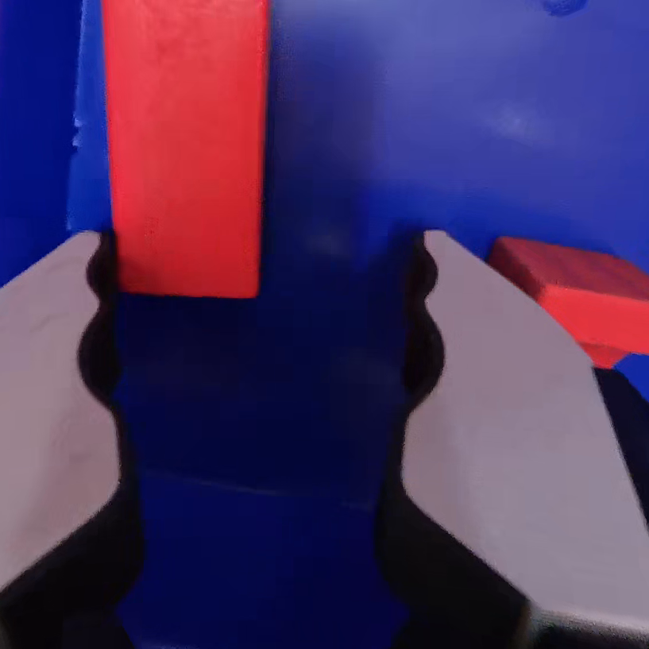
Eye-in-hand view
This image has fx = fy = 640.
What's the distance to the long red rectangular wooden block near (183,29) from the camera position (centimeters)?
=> 10 cm
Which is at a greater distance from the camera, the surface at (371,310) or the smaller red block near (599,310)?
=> The surface at (371,310)
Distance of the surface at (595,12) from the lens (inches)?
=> 5 in
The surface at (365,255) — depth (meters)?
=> 0.15 m
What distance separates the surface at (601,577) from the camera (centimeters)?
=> 7 cm
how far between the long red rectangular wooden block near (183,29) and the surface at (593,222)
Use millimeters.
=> 97 mm
